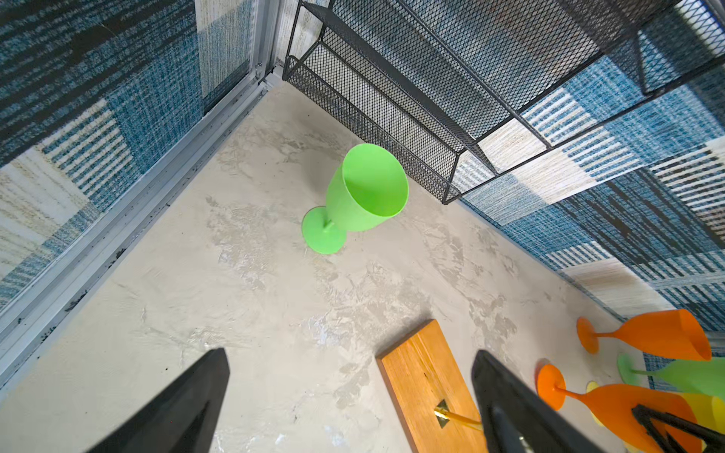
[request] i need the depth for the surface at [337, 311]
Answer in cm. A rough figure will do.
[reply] 38 cm
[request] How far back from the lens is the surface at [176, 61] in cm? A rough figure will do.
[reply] 32 cm
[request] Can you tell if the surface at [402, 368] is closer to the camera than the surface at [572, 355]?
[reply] Yes
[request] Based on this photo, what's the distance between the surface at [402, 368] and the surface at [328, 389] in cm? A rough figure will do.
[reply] 11 cm
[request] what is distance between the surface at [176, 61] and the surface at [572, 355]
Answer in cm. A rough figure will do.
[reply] 88 cm
